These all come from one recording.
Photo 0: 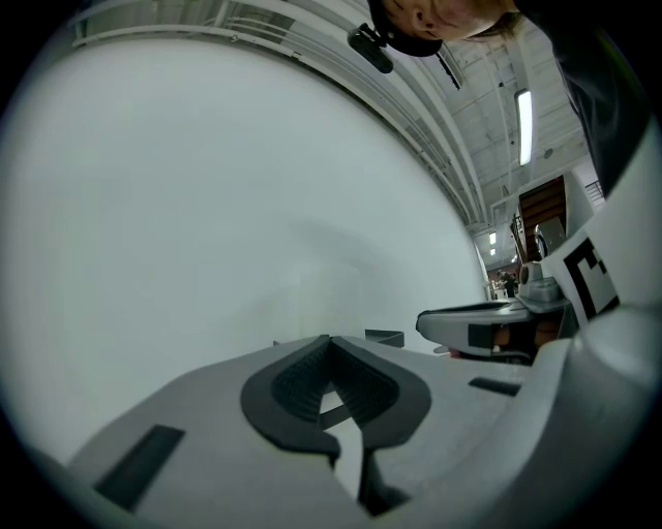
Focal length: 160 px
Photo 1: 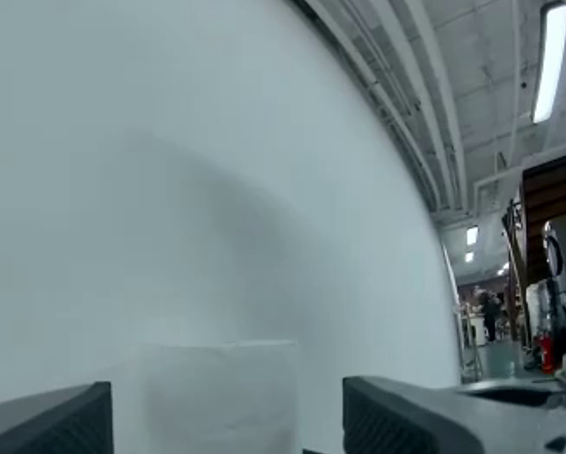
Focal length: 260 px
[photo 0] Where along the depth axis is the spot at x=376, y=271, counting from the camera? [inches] ~14.5 inches.
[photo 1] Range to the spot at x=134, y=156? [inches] ~7.4 inches.
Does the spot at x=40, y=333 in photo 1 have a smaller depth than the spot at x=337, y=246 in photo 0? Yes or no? Yes.
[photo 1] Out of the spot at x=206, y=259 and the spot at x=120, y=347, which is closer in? The spot at x=120, y=347.
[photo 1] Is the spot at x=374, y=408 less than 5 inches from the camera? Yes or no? Yes.
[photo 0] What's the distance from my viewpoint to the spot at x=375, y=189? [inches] ~18.8 inches.
